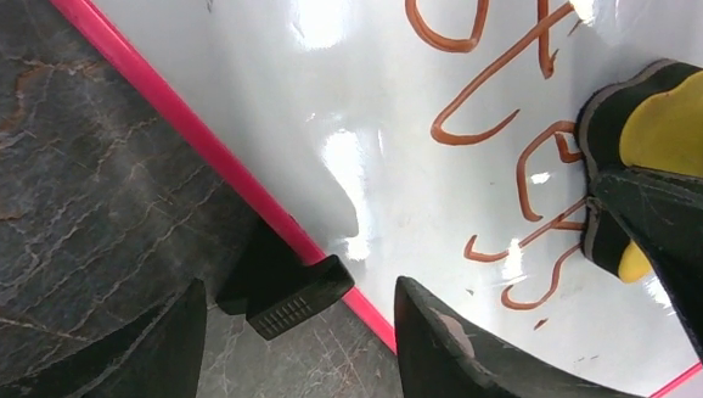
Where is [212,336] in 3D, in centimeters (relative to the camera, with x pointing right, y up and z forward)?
(-4.2, -4.1, 15.3)

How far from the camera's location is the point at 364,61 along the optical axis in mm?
132

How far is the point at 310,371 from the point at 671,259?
11.9cm

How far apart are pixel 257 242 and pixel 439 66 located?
74mm

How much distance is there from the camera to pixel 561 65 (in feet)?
0.513

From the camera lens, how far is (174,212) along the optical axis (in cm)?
14.5

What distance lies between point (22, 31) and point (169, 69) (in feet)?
0.117

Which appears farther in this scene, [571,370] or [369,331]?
[571,370]

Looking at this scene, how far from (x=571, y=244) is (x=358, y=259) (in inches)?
3.37

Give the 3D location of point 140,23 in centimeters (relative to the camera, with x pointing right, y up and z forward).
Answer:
(-4.4, 3.7, 10.8)

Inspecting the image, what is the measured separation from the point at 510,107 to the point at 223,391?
0.392 feet

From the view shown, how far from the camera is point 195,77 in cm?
11.8

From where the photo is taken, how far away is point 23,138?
0.113 metres

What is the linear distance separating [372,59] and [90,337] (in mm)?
98

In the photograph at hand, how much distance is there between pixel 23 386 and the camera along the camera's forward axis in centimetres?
7.3

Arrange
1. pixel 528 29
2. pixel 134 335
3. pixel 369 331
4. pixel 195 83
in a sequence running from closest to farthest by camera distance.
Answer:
pixel 134 335 → pixel 195 83 → pixel 528 29 → pixel 369 331

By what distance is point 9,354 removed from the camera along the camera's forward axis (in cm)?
10.7

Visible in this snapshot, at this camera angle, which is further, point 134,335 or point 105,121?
point 105,121

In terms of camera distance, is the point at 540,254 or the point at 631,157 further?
the point at 540,254

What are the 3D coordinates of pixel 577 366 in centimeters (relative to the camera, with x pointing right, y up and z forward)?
(10.1, -7.6, 24.2)

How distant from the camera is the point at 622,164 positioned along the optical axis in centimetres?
16.2

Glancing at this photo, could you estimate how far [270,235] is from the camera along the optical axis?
6.35 inches

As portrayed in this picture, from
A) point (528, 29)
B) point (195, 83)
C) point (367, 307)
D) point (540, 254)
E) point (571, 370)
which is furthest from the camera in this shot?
point (571, 370)
